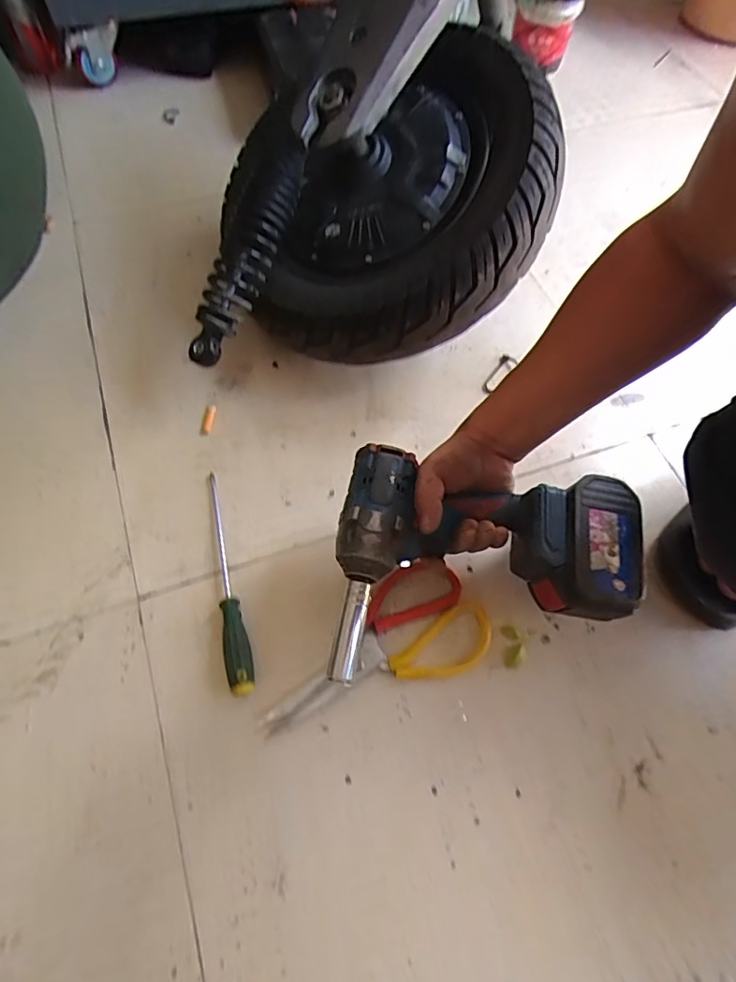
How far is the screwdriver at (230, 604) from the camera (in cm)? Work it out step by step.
Edges: (211, 472), (243, 695)
Actual span across the line of sight ≈ 22.4 cm
Span in the image = √((243 - 211)² + (695 - 472)²) = 225 px
Focal length ≈ 520 px
Distance = focal length · actual span / span in the image = 520 · 22.4 / 225 = 51.8 cm
